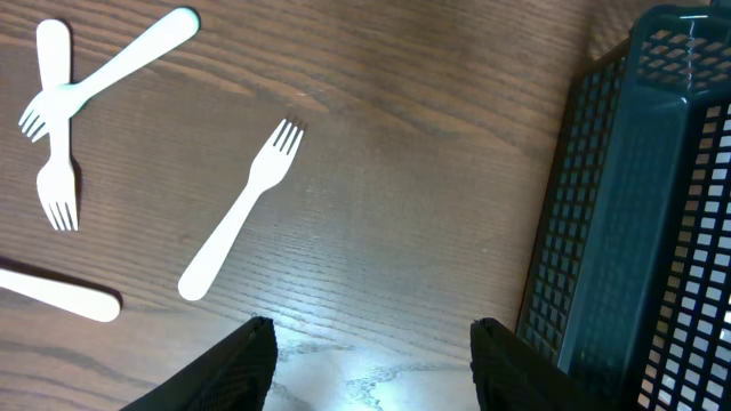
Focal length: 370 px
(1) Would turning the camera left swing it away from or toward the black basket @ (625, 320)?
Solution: away from
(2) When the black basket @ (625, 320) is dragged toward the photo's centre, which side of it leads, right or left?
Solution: left
